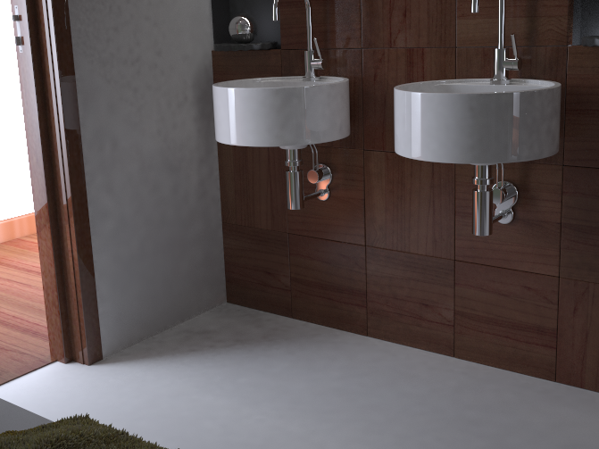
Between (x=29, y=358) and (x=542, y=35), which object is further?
(x=29, y=358)

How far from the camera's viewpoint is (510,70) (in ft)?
6.95

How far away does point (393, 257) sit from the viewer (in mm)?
2542

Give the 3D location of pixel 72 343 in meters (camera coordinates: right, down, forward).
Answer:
(-0.73, 0.38, 2.55)

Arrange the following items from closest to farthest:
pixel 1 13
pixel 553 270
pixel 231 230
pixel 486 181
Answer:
pixel 486 181
pixel 553 270
pixel 231 230
pixel 1 13

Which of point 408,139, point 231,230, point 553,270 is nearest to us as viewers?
point 408,139

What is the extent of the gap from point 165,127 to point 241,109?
1.70ft

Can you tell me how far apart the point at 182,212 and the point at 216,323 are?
42cm

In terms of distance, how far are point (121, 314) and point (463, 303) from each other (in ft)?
3.62

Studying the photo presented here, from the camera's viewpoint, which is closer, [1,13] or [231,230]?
[231,230]

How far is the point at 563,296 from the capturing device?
224 cm

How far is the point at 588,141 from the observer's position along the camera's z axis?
6.87ft

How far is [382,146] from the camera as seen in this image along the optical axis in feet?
8.11

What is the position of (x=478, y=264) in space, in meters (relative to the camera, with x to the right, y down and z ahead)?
(0.53, 0.12, 2.37)

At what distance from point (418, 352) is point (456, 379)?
8.6 inches

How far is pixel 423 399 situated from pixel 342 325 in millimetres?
549

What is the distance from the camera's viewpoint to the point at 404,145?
6.51ft

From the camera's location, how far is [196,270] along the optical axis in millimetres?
2883

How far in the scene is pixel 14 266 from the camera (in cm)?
358

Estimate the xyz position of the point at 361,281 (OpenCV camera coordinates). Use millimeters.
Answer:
(204, 189, 2641)

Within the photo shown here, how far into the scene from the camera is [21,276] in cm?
344

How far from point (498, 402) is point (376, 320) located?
1.80 ft

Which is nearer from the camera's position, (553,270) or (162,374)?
(553,270)
